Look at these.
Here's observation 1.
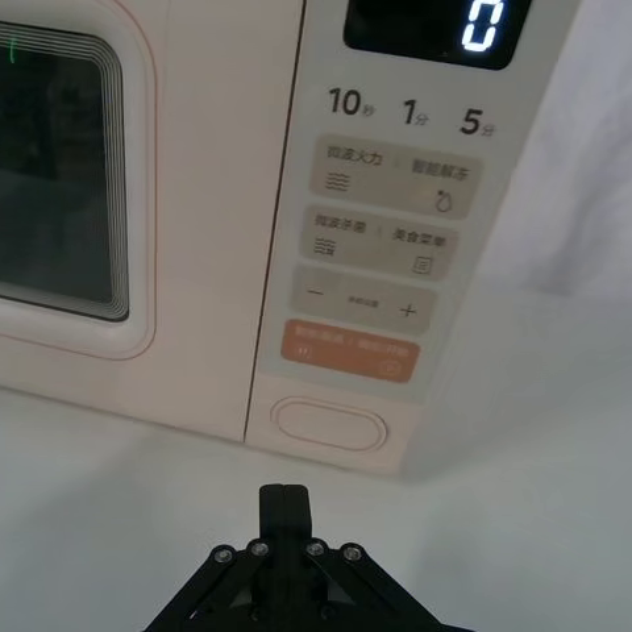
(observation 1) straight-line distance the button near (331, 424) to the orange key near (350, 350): 4.6 cm.
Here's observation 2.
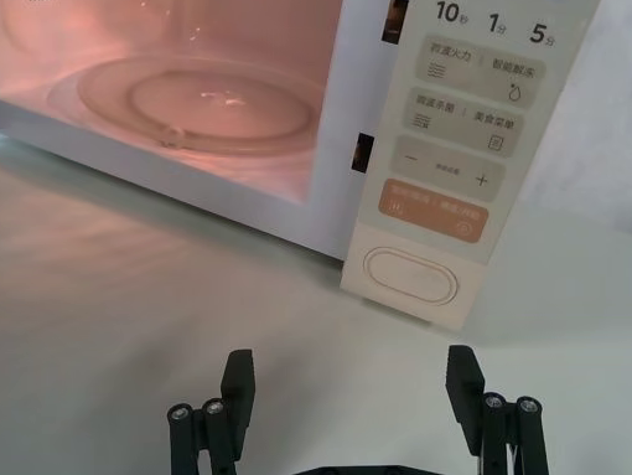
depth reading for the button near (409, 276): 29.6 cm.
